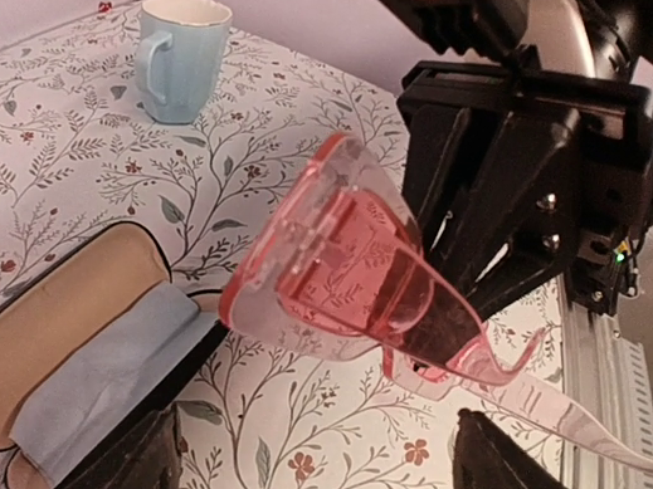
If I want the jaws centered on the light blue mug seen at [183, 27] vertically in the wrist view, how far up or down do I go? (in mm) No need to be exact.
up: 93mm

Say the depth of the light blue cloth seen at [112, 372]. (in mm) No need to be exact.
about 198mm

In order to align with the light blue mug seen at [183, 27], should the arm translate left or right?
left

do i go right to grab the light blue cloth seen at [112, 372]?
no

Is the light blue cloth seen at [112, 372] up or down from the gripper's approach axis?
down

